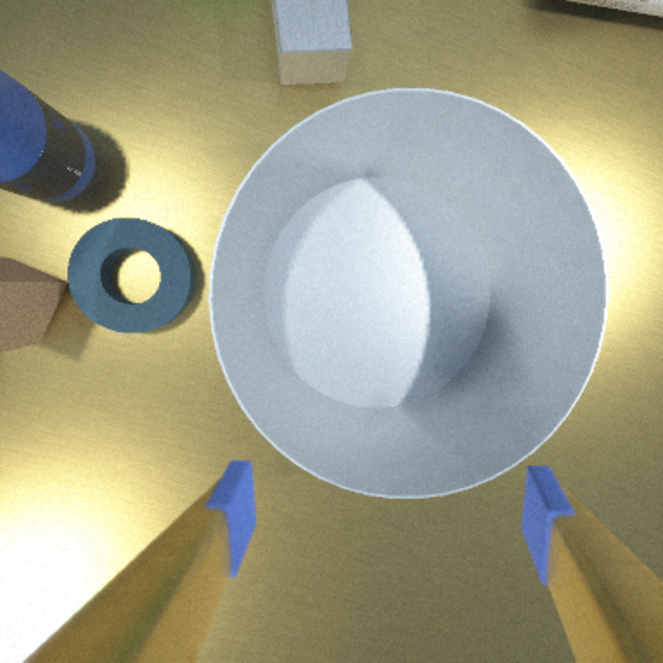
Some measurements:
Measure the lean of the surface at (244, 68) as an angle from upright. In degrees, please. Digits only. 90
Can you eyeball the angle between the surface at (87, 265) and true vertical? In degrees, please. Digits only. 90
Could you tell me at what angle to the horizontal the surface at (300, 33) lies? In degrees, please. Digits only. 0
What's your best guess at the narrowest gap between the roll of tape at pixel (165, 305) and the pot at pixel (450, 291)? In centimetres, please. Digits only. 3.5
